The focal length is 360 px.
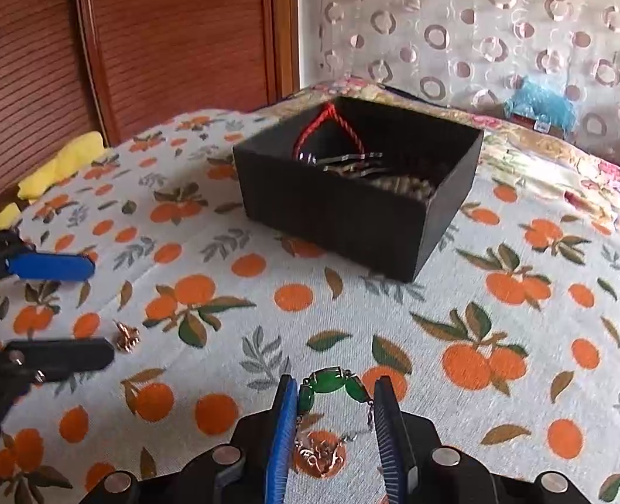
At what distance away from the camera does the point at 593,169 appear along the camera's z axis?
93.4 centimetres

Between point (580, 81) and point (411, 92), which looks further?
point (411, 92)

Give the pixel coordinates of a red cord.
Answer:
[332,129]

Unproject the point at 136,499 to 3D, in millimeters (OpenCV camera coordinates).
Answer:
(-39, 51, 57)

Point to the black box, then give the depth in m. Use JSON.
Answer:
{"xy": [349, 202], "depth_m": 0.188}

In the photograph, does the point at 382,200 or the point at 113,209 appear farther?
the point at 113,209

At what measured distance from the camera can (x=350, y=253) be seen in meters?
0.210

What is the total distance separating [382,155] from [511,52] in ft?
6.057

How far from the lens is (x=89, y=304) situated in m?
0.202

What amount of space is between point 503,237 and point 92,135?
2.405ft

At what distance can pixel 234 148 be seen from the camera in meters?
0.216

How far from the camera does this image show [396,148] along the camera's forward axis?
27.8 cm

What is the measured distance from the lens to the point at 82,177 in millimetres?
352

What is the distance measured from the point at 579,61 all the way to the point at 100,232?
2.089m

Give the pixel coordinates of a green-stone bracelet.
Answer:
[332,381]

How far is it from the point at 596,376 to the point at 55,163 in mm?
792

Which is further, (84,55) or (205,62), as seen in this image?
(205,62)

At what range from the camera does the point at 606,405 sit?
0.413 ft

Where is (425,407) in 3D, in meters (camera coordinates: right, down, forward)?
(0.051, 0.067, 0.142)

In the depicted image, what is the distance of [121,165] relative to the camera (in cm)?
35.8
